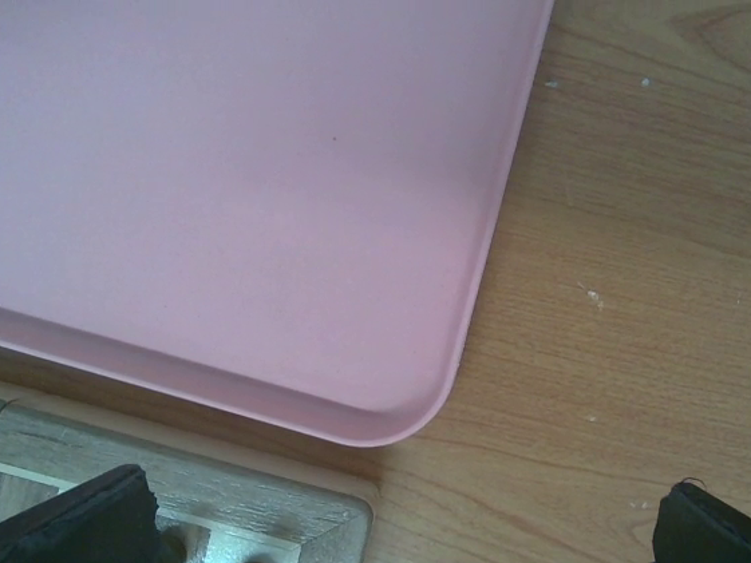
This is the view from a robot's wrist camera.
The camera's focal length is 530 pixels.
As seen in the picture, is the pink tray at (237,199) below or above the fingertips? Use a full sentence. The pink tray at (237,199) appears above the fingertips in the picture.
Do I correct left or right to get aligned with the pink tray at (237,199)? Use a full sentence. For alignment with the pink tray at (237,199), the direction of travel is left.
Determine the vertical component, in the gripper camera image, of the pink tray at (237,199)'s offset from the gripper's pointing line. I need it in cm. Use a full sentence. Looking through the wrist camera, the vertical separation between the gripper's forward line and the pink tray at (237,199) is 2.4 centimetres up.
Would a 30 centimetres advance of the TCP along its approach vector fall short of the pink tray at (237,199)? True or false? false
